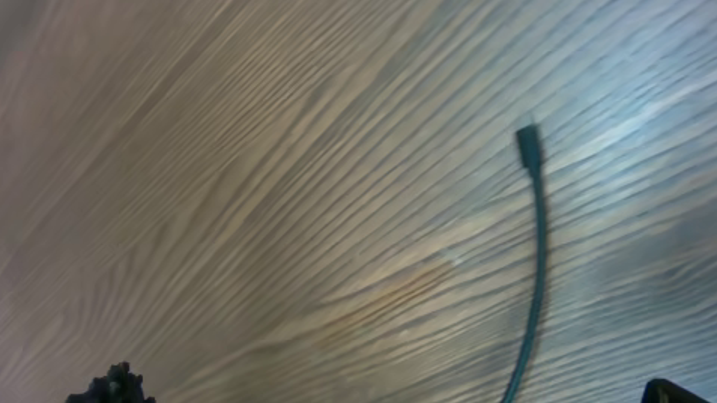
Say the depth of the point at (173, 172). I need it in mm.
Close to 398 millimetres.

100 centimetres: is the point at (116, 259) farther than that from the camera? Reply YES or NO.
NO

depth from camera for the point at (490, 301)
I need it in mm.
That's 264 millimetres.

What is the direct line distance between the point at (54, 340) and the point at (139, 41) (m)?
About 0.312 metres.

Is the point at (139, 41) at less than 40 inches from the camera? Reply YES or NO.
YES

